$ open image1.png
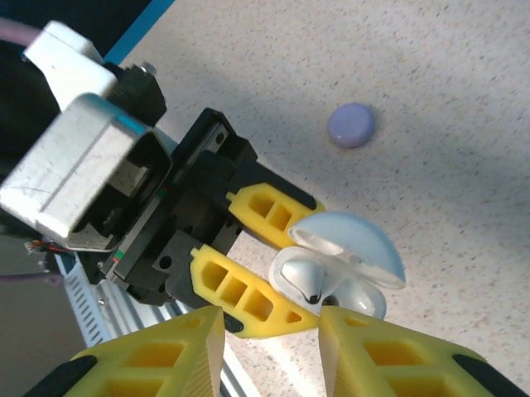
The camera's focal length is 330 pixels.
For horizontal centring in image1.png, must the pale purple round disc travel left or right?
left
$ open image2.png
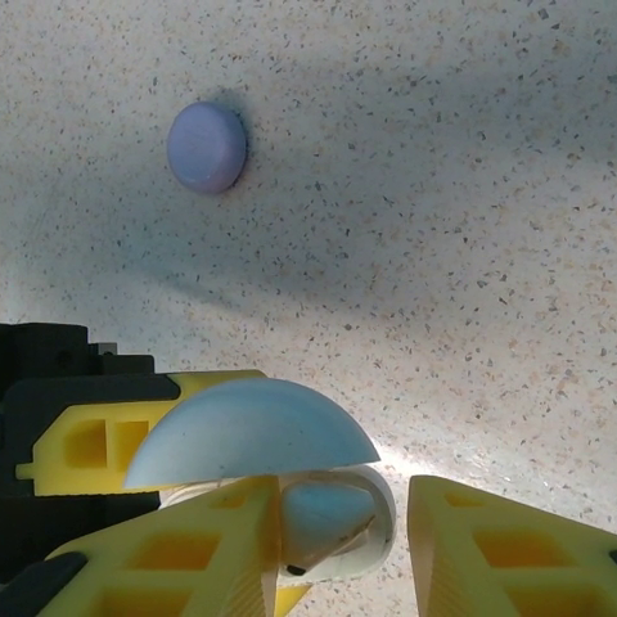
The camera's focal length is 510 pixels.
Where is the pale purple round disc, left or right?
left
